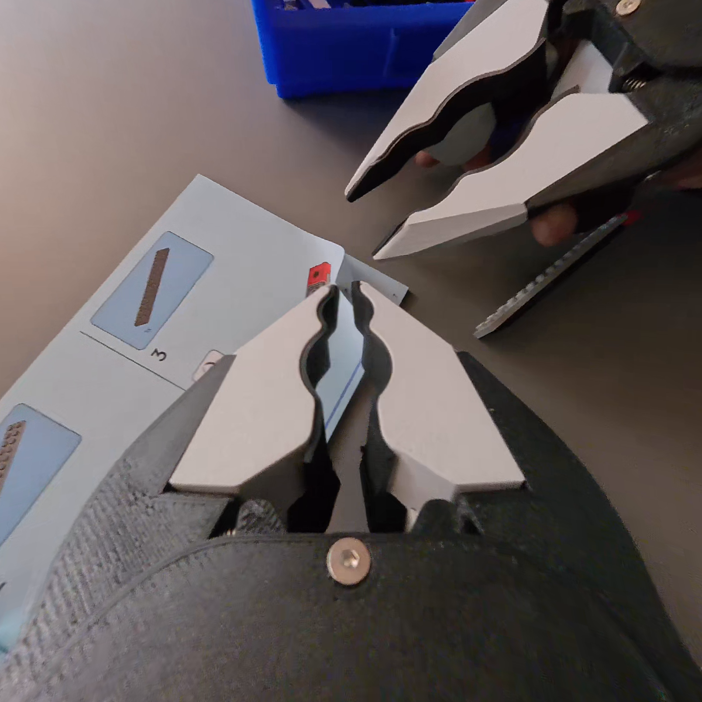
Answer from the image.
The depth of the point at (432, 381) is 8.7 cm.
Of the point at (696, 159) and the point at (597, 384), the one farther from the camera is the point at (597, 384).
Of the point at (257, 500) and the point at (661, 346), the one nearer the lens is the point at (257, 500).
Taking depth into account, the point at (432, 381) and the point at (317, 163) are 15.9 cm apart.
